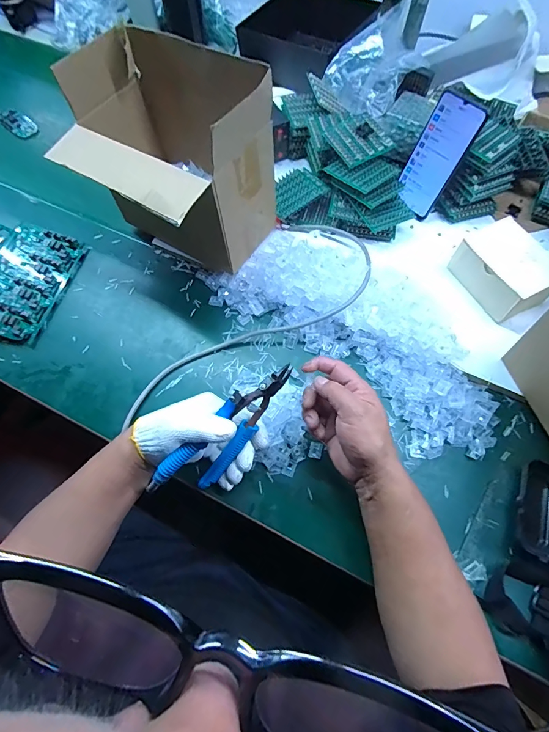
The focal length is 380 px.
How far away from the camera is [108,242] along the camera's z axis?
0.630 m

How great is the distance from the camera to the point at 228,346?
1.817 ft

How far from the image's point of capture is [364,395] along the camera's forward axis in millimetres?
406

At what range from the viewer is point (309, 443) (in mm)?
495

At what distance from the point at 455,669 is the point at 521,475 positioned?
0.227 metres

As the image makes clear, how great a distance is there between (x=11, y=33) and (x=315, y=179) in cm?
88.4

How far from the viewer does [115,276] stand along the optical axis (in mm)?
604

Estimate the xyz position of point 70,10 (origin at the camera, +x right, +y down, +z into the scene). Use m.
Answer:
(-0.434, -0.755, 0.804)

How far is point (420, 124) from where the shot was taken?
0.584 metres

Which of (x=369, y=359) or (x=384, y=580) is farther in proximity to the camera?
(x=369, y=359)

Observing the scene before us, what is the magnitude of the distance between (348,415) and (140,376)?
0.305m

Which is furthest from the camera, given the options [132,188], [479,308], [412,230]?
[412,230]

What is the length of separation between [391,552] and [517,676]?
25.0 centimetres

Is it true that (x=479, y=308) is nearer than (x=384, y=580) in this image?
No

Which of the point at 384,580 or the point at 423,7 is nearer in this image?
the point at 384,580

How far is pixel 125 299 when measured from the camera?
0.590 meters

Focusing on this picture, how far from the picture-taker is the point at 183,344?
1.821 ft

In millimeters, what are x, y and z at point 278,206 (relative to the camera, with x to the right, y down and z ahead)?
(6, -259, 613)

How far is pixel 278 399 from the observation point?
0.496 meters

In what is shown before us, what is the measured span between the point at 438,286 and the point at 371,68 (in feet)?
1.182

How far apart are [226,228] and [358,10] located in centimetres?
77.7

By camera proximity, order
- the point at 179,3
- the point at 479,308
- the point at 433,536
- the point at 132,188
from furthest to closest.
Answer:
the point at 179,3
the point at 479,308
the point at 132,188
the point at 433,536

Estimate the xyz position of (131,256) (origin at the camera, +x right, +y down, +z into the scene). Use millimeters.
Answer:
(-233, -179, 620)
